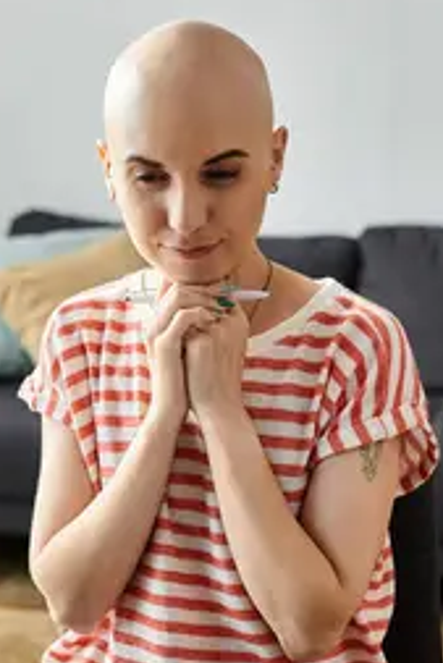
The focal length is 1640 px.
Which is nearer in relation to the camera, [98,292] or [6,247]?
[98,292]

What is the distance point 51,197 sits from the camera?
164 inches

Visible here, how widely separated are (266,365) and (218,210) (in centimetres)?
17

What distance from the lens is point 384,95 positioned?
394 cm

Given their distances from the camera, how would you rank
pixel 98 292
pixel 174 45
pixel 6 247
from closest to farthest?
pixel 174 45, pixel 98 292, pixel 6 247

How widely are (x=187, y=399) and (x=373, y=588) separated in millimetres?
249

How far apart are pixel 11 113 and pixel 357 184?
0.89 metres

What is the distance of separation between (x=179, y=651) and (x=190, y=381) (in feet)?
0.77

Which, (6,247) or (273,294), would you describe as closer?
(273,294)

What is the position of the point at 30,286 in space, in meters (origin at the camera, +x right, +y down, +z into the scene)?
(-0.42, -0.10, 3.61)

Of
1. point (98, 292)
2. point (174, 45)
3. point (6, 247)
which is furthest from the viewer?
point (6, 247)

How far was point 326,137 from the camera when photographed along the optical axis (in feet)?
13.1

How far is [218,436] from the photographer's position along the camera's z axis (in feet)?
4.34

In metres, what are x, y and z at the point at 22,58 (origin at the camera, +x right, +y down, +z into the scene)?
(-0.50, -0.68, 4.12)

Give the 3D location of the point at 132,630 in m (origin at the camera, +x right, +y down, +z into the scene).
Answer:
(-0.08, 0.26, 1.41)

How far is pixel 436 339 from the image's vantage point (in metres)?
3.63

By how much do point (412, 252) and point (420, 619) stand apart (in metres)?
2.29

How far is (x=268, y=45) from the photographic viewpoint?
13.1 feet

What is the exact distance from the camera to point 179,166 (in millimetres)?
1249

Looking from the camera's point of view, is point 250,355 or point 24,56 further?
point 24,56

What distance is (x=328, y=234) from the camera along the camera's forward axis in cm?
400

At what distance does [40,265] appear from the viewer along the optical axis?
144 inches

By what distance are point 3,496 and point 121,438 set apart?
2045 mm
